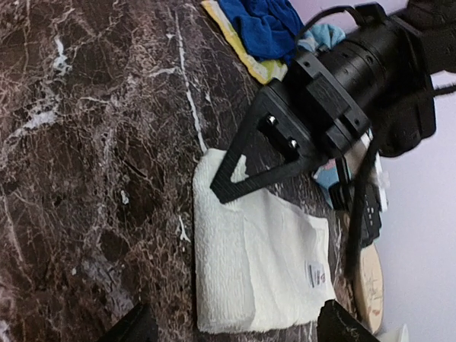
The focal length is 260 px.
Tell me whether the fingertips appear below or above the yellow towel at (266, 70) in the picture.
below

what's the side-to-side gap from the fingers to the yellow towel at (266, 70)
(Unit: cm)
4.2 cm to the right

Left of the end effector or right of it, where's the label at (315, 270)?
right

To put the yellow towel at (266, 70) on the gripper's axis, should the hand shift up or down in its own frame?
up

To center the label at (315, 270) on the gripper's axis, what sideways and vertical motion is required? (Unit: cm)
8.5 cm to the right, 11.1 cm down

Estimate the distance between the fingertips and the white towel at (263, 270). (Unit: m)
roughly 0.098 m

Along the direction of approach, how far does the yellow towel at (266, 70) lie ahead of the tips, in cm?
roughly 32.2 cm

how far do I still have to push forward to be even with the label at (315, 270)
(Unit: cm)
roughly 13.6 cm

